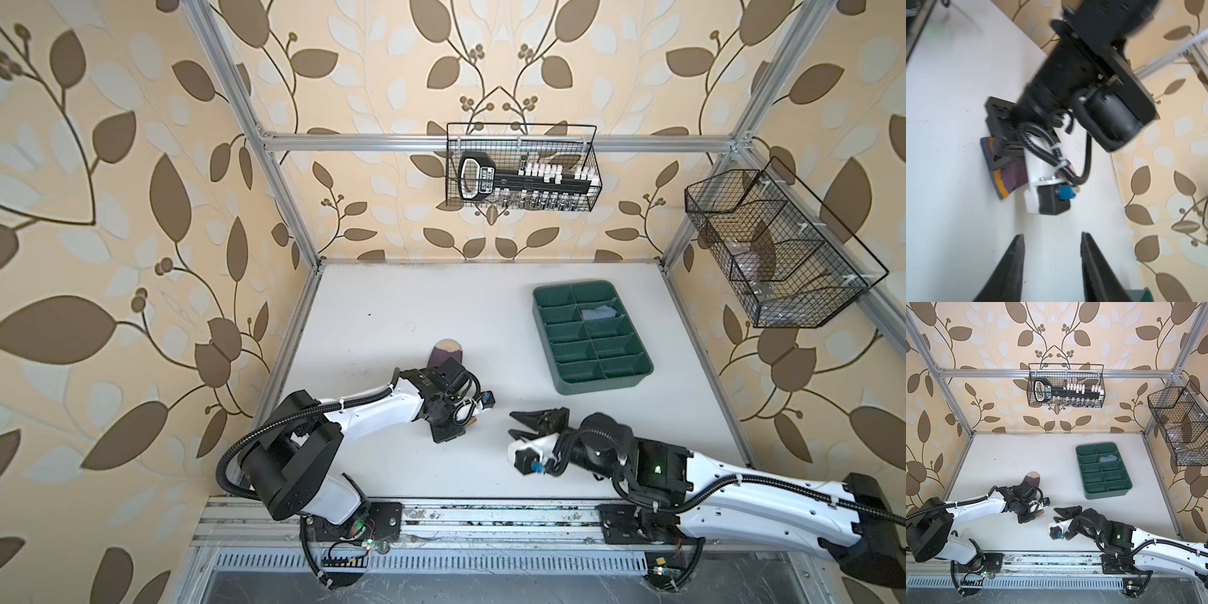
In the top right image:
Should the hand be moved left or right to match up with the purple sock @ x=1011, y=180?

left

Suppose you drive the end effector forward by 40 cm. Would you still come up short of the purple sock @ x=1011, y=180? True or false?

false

